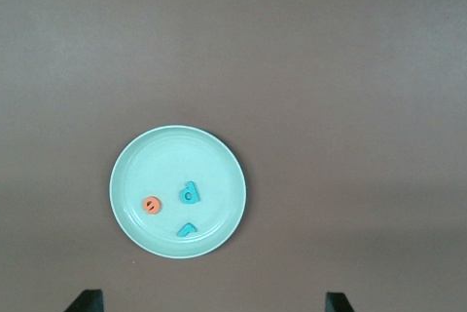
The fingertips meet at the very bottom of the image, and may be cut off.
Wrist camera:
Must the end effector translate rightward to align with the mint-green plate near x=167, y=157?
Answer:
no
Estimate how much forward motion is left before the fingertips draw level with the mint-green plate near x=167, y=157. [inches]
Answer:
15.8 in along the approach axis.
